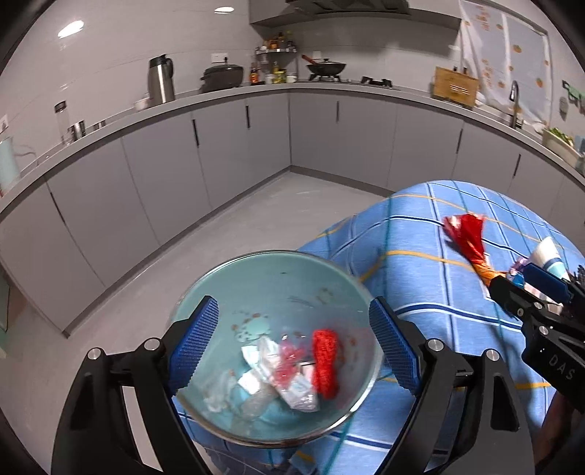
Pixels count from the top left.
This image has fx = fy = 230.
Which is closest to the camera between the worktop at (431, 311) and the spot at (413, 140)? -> The worktop at (431, 311).
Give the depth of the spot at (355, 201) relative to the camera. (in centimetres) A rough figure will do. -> That's 151 centimetres.
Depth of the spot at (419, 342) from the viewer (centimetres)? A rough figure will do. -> It's roughly 7 centimetres from the lens.
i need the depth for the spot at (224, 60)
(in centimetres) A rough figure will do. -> 138 centimetres.
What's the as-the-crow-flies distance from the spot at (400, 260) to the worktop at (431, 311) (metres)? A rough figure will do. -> Approximately 0.08 metres.
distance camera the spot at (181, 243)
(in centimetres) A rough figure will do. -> About 122 centimetres.
